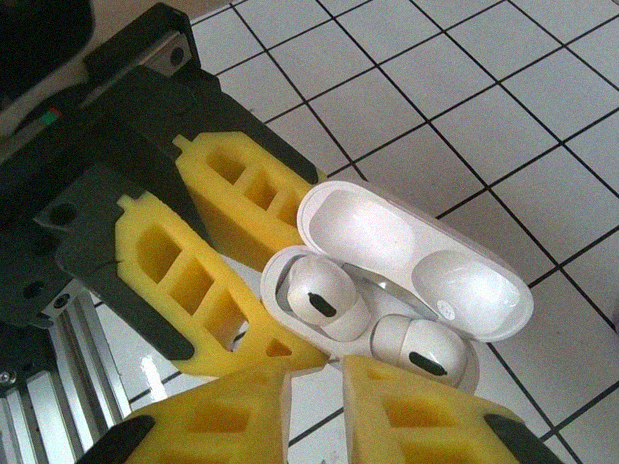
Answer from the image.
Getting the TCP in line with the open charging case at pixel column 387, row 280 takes 1.7 centimeters to the right and 2.0 centimeters up.
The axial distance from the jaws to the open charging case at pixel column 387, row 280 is 1.1 centimeters.
